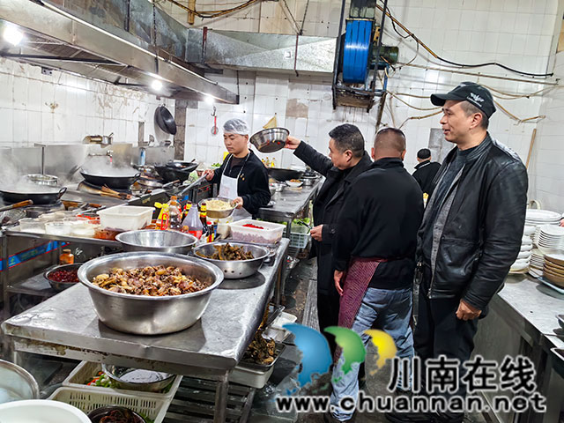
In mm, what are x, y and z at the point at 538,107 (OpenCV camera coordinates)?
(4361, -1773, 7094)

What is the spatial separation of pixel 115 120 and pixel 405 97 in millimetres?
4886

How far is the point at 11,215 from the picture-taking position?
2.84 metres

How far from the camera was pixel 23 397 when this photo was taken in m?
1.25

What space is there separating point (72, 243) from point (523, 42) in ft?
24.7

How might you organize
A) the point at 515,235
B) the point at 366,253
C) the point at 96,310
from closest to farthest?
the point at 96,310
the point at 515,235
the point at 366,253

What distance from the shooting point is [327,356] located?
3.04 meters

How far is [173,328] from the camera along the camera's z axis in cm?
137

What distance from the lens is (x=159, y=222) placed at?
253 cm

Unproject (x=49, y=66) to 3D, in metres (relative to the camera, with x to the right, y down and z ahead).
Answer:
(-2.19, -1.37, 3.94)

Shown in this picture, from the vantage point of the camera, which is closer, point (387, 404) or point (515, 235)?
point (515, 235)

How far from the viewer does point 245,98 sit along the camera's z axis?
7.68m

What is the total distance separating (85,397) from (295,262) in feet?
9.70

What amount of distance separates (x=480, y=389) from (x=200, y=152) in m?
6.52

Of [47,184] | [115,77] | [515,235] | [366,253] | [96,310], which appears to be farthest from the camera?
[115,77]

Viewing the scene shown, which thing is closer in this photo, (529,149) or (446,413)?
(446,413)

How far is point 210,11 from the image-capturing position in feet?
24.4

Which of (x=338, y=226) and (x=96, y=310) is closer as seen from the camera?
(x=96, y=310)

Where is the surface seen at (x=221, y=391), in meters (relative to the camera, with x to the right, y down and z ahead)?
(-0.20, 0.61, 1.40)

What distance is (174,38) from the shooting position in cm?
620

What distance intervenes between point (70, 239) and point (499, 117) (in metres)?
7.14

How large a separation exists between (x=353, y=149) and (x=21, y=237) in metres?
2.32

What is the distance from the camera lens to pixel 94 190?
3986mm
